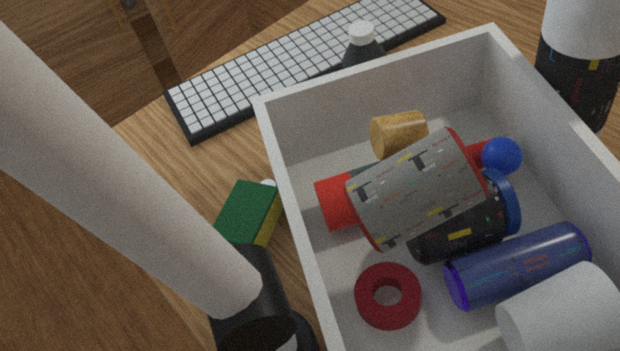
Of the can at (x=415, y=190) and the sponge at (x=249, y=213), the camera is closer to the can.
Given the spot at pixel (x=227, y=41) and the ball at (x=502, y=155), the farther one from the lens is the spot at pixel (x=227, y=41).
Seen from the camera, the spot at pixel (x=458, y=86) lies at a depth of 68 centimeters.
